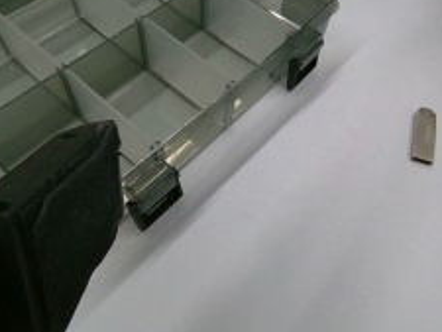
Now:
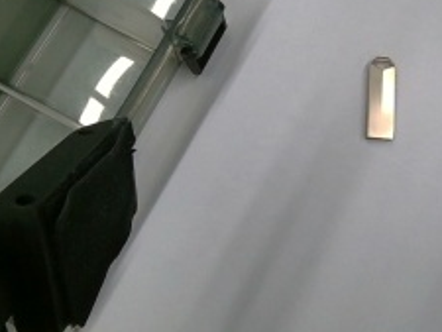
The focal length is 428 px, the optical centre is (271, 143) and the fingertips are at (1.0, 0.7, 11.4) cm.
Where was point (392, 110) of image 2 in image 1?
[432, 144]
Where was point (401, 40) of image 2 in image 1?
[441, 100]
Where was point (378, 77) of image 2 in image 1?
[422, 120]
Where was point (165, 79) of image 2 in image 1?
[267, 87]
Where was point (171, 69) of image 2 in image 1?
[272, 82]
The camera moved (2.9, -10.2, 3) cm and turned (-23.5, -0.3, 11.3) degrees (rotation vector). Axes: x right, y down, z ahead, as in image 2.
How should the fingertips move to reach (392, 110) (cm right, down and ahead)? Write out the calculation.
Match in image 1: (432, 144)
Lens distortion: small
Corrected for the turn = (432, 144) rotated by (23.5, 0.3, -11.3) degrees = (430, -78)
Disparity in y = -78 - 110 = -188 px
Pixels from centre = -78 - 143 = -221 px
Depth = (focal length * move down - pixels from centre * move ahead) / disparity = (428 * (-10.2) - (-221) * 3) / (-188) = (-4365.6 - (-663)) / (-188) = -3702.6 / (-188) = 19.7 cm
Right of the camera = (x - centre x) * depth / focal length = (392 - 271) * 19.7 / 428 = 5.6 cm
Down from the camera = (y - centre y) * depth / focal length = (110 - 143) * 19.7 / 428 = -1.5 cm
Offset = (right, down, depth) - fingertips = (5.6, -1.5, 19.7) - (1.0, 0.7, 11.4) = (4.6, -2.2, 8.3) cm
Between the fingers? no
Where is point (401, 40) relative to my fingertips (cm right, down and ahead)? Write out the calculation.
Match in image 1: (441, 100)
Lens distortion: small
Corrected for the turn = (441, 100) rotated by (23.5, 0.3, -11.3) degrees = (438, -137)
Disparity in y = -137 - 40 = -177 px
Pixels from centre = -137 - 143 = -280 px
Depth = (focal length * move down - pixels from centre * move ahead) / disparity = (428 * (-10.2) - (-280) * 3) / (-177) = (-4365.6 - (-840)) / (-177) = -3525.6 / (-177) = 19.9 cm
Right of the camera = (x - centre x) * depth / focal length = (401 - 271) * 19.9 / 428 = 6.0 cm
Down from the camera = (y - centre y) * depth / focal length = (40 - 143) * 19.9 / 428 = -4.8 cm
Offset = (right, down, depth) - fingertips = (6.0, -4.8, 19.9) - (1.0, 0.7, 11.4) = (5.0, -5.5, 8.5) cm
Between the fingers? no
